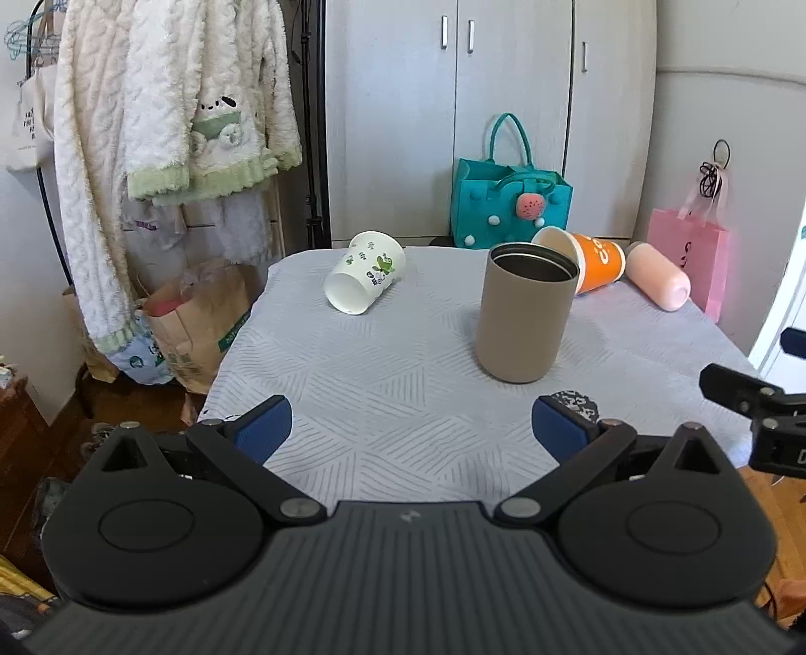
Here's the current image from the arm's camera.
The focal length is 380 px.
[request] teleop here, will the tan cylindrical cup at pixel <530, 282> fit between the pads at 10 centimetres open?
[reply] Yep.
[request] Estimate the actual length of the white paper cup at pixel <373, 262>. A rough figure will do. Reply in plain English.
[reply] I make the white paper cup at pixel <373, 262> about 10 centimetres.
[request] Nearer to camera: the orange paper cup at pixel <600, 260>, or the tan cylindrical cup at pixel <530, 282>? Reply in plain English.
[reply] The tan cylindrical cup is closer to the camera.
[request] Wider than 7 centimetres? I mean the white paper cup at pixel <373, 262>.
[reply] Nope.
